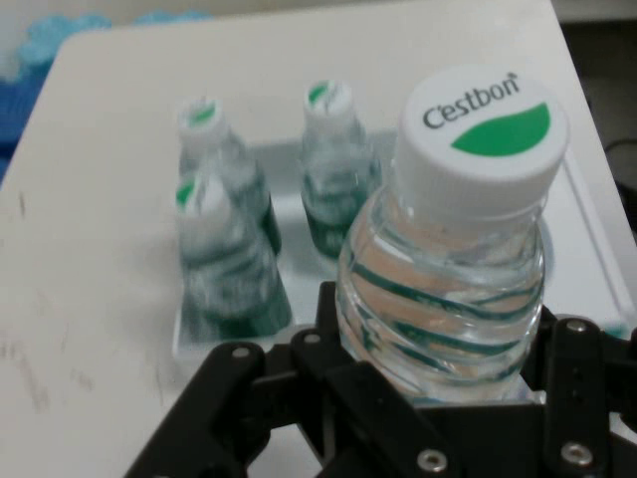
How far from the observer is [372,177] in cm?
41.1

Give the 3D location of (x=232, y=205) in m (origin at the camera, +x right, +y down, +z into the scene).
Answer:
(-0.050, -0.019, 0.344)

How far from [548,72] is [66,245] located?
0.509 m

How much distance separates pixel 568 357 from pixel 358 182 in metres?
0.284

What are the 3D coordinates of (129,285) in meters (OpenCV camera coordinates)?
(-0.167, 0.042, 0.533)

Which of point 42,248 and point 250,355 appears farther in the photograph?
point 42,248

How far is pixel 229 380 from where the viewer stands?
128mm

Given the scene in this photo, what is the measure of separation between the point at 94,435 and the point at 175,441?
393 millimetres

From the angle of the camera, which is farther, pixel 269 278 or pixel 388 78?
pixel 388 78

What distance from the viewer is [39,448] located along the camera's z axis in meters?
0.455

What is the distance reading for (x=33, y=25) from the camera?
858 mm

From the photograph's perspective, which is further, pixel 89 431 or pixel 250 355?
pixel 89 431

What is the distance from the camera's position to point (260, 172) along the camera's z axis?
418 millimetres

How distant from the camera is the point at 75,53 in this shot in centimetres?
74.9

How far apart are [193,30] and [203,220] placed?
49.8 cm

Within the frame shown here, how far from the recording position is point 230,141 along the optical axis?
0.385 meters

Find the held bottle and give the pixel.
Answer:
(448, 289)

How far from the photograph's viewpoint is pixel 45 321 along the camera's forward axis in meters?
0.522
